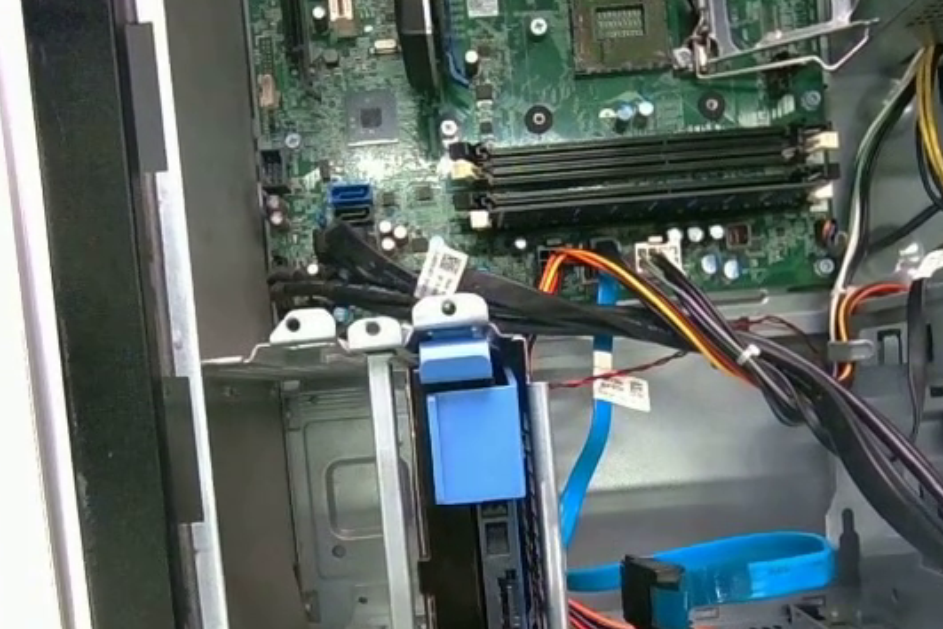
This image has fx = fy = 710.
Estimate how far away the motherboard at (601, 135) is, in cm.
29.7
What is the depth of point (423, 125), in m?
0.30
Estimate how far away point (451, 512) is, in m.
0.17
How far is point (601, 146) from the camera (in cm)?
29.9
